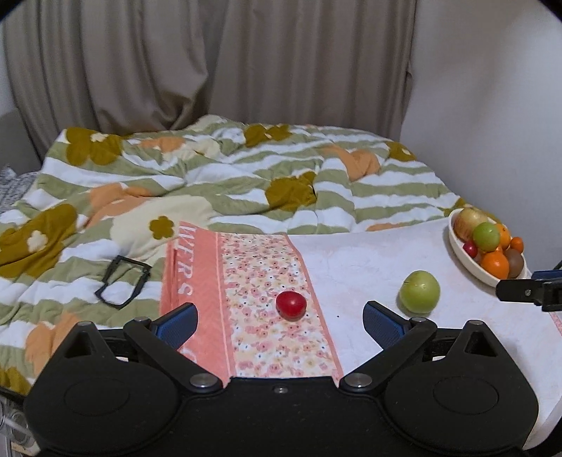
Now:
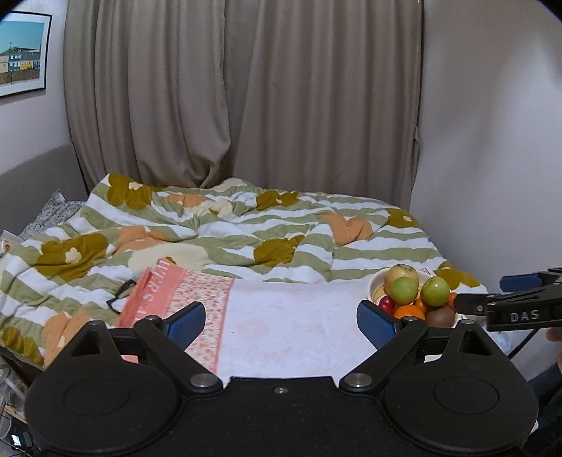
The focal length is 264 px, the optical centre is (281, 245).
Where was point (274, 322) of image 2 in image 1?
[377, 289]
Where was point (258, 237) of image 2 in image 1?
[263, 177]
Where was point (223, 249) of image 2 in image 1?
[228, 195]
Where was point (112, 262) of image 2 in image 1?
[88, 238]
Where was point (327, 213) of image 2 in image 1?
[330, 146]
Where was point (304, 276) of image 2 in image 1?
[338, 219]
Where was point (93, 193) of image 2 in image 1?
[49, 157]
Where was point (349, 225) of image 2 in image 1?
[357, 158]
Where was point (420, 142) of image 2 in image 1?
[413, 77]
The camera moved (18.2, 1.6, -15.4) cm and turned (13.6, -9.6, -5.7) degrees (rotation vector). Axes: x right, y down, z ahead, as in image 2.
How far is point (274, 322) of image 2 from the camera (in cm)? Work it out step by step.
In image 1: (377, 289)
Lens distortion: too large to triangulate
Depth by eye ~ 43.6 cm
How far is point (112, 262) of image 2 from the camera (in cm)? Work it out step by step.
In image 1: (88, 238)
Lens distortion: too large to triangulate
Depth by eye ~ 79.2 cm
